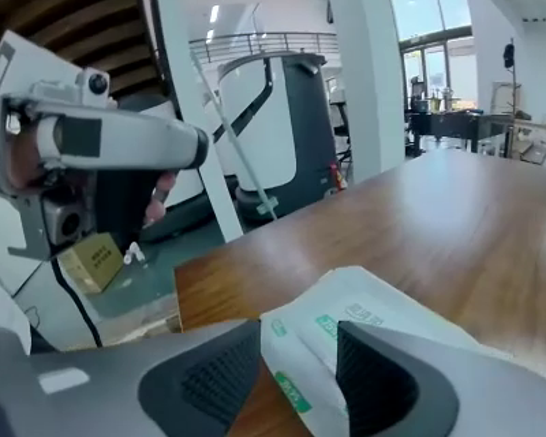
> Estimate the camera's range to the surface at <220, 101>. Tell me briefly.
Roughly 48.7 inches.
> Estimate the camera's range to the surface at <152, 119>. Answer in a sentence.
It's about 3.4 inches away.
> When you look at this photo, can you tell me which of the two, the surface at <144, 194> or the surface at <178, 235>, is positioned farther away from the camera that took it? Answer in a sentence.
The surface at <178, 235>, it's more distant.
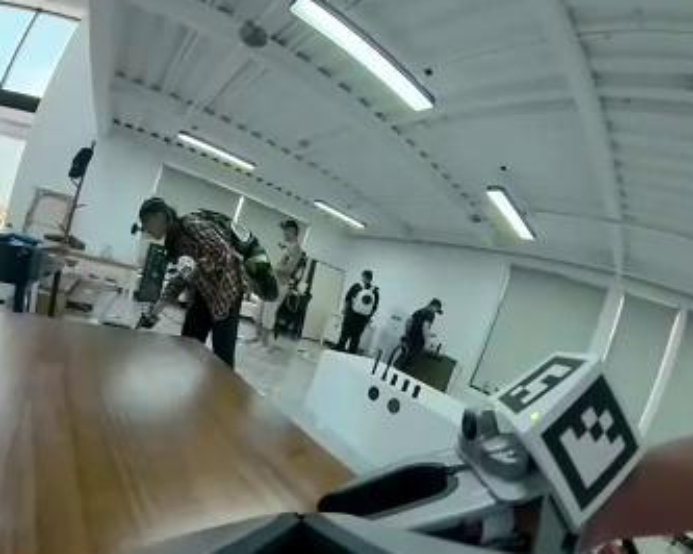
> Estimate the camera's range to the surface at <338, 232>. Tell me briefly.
Roughly 199.5 inches.
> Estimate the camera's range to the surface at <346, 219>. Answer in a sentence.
It's about 195.9 inches away.
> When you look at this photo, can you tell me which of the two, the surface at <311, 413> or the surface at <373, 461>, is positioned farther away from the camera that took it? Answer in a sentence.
The surface at <311, 413>, it's more distant.
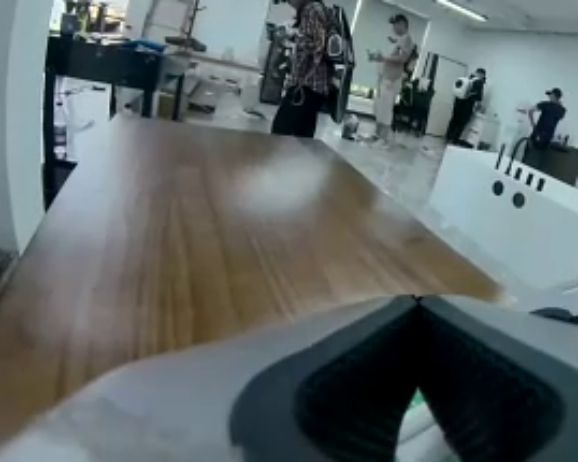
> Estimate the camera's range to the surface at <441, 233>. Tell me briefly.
Roughly 90.1 inches.
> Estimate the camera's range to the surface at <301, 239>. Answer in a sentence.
It's about 19.6 inches away.
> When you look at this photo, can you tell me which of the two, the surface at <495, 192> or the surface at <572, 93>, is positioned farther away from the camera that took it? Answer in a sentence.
The surface at <572, 93>, it's more distant.
